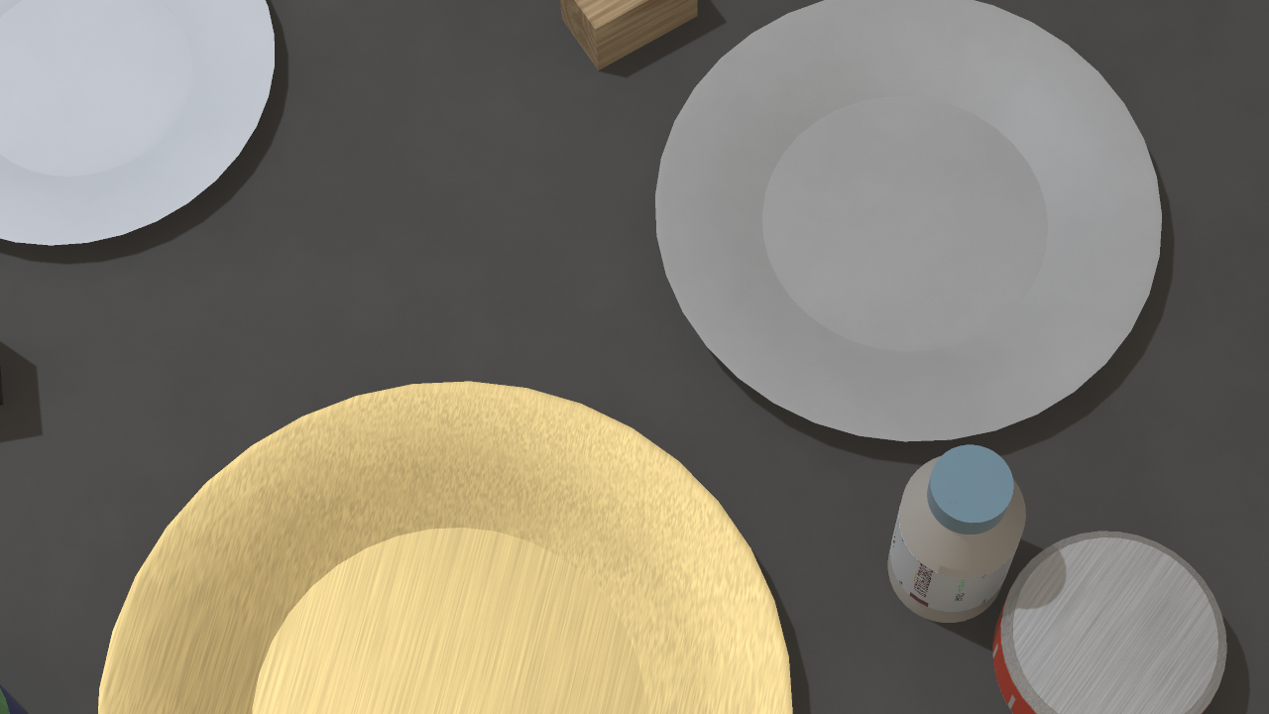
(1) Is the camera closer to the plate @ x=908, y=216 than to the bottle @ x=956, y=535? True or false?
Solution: false
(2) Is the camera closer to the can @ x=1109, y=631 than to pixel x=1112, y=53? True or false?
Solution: true
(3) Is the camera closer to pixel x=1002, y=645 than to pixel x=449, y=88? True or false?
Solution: true
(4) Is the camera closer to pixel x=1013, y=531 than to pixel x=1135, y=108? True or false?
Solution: true
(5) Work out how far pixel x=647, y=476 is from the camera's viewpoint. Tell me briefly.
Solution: I'd say 0.936 m.
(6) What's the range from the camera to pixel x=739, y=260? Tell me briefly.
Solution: Somewhere near 0.984 m.
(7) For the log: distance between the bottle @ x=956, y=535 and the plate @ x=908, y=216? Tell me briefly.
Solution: The distance is about 0.185 m.
